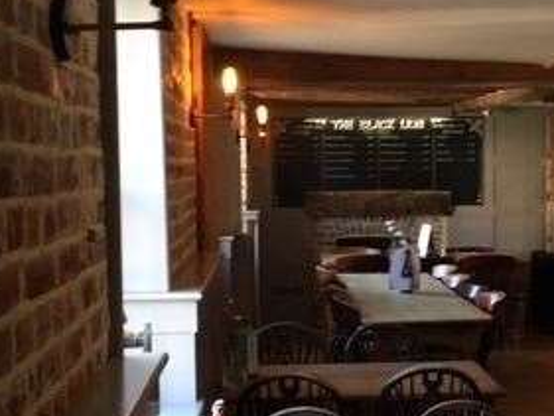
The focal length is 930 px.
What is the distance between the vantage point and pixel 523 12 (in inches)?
177

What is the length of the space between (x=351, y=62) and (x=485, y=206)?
428 centimetres

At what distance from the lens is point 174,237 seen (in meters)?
3.55

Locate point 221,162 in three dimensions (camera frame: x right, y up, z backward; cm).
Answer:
(-33, 28, -578)

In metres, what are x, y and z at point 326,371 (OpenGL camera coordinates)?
(0.24, -0.78, -4.38)

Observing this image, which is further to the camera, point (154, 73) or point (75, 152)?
point (154, 73)

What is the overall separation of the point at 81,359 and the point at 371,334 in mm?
3477

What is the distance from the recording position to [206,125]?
17.5ft

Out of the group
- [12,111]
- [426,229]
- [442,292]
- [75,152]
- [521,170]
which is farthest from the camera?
[521,170]

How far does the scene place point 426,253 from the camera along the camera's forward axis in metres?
8.62

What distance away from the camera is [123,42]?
3.27 meters

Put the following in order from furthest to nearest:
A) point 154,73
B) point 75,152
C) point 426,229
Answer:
point 426,229 → point 154,73 → point 75,152

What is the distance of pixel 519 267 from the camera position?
30.3ft

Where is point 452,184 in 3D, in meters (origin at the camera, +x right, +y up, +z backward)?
(1.99, 0.27, -10.39)

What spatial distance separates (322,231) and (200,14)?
19.2ft

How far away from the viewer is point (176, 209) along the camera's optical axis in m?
3.66

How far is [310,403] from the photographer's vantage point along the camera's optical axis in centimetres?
396

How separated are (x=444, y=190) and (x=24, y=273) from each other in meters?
9.27

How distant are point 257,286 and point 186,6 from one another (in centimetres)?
391

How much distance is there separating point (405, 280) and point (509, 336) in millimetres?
2596

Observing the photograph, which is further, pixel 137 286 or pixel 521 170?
pixel 521 170

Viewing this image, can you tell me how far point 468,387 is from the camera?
3.90m

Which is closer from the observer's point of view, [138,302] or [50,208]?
[50,208]
